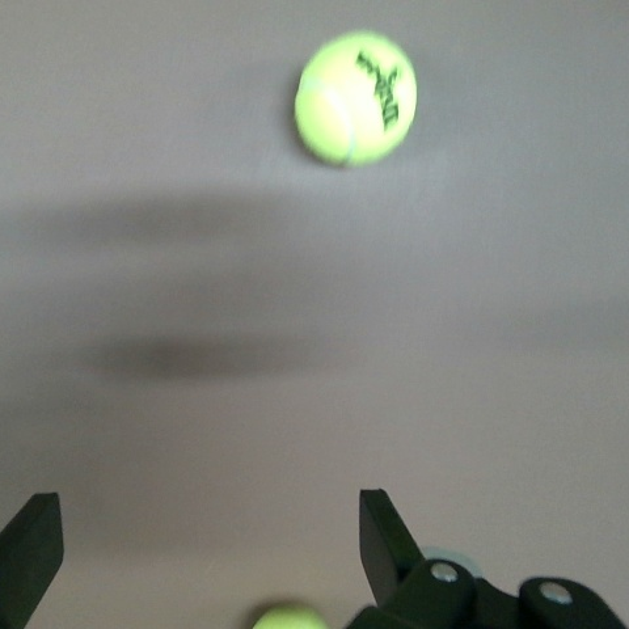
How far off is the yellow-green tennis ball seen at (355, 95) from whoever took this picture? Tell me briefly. Maybe 277 mm.
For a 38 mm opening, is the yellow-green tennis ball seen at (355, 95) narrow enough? no
